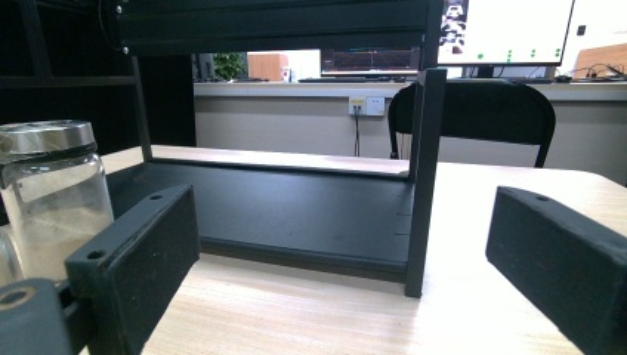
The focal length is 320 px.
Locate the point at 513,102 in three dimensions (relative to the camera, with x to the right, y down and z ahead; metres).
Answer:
(0.607, -0.229, 0.964)

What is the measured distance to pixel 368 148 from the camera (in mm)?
1810

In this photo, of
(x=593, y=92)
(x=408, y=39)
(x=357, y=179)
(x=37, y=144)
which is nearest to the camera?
(x=37, y=144)

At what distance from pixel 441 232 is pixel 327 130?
60.70 inches

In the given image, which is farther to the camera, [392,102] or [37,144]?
[392,102]

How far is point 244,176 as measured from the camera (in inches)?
19.73

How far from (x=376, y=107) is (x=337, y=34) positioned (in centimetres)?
138.1

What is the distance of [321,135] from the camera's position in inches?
73.61

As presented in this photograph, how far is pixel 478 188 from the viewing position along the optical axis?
19.09 inches

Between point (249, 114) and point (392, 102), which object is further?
point (249, 114)

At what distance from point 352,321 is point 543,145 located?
3.433ft

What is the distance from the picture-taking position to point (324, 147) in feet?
6.179

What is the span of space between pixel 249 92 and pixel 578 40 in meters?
2.173

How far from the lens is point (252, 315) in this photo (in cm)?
22.9

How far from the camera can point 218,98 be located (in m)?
2.000

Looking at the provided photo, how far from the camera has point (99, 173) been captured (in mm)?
267

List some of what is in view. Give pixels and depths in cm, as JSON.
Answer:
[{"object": "metal-lidded jar", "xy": [48, 200], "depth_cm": 23.7}]

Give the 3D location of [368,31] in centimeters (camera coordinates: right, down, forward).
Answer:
(6.9, -17.9, 39.0)
